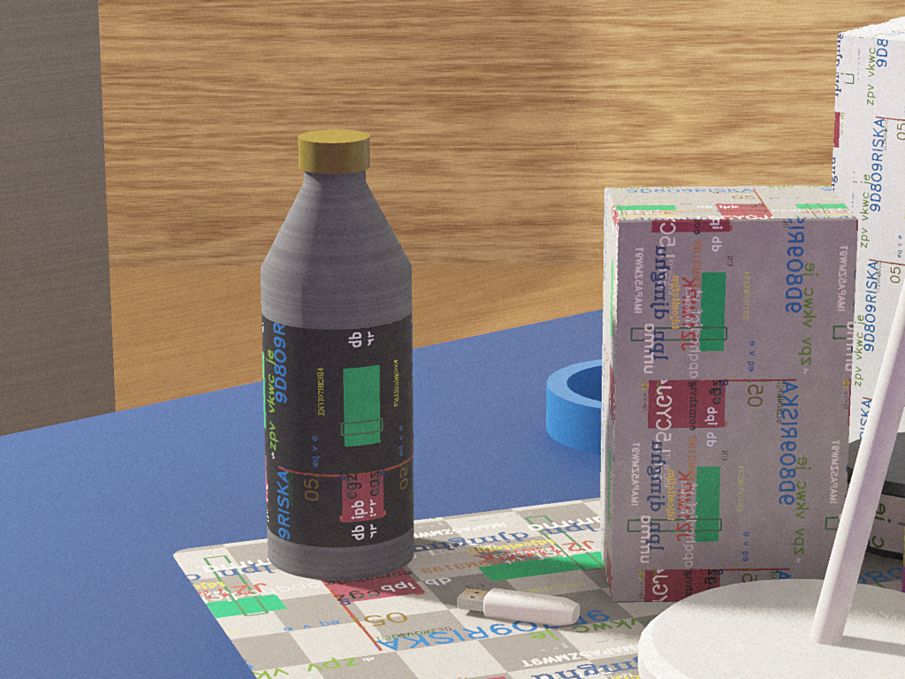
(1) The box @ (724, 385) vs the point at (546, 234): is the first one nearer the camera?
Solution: yes
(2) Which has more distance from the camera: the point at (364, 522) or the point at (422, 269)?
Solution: the point at (422, 269)
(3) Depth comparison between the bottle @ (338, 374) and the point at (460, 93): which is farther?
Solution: the point at (460, 93)
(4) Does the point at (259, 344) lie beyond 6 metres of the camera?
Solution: no
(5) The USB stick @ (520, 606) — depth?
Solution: about 0.98 metres
